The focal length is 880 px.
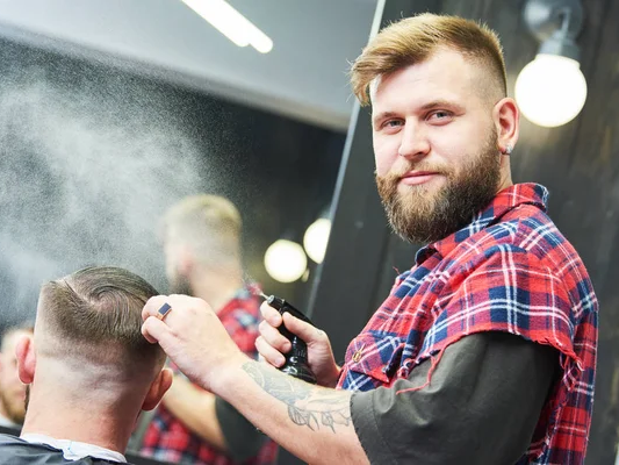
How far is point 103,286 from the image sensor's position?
178 cm

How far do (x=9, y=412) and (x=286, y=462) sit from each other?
0.74 m

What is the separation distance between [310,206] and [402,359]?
1.00 m

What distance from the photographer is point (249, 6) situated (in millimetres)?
2304

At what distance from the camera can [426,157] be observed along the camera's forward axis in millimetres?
1708

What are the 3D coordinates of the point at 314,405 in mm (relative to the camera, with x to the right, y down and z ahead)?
(8, 281, 1429)

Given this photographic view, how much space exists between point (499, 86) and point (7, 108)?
43.9 inches

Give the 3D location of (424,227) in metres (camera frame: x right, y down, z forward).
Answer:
(0.23, -0.01, 1.73)

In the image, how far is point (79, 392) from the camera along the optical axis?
5.51 feet

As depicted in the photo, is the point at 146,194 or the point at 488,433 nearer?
the point at 488,433

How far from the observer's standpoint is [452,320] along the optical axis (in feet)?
4.59

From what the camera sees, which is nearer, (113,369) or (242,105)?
(113,369)

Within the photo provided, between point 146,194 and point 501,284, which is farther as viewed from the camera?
point 146,194

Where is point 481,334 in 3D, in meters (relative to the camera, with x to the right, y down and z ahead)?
(0.26, 0.16, 1.35)

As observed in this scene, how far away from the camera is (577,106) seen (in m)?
2.59

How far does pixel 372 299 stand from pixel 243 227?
0.49 meters

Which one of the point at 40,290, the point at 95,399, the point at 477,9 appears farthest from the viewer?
the point at 477,9

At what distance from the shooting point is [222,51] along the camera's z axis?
2.29m

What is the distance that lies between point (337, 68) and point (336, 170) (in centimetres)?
29

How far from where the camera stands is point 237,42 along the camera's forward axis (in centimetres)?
231

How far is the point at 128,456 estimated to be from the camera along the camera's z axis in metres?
2.26

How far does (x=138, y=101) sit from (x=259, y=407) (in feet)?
3.09

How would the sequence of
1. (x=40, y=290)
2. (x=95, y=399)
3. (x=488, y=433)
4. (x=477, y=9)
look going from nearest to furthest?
(x=488, y=433), (x=95, y=399), (x=40, y=290), (x=477, y=9)
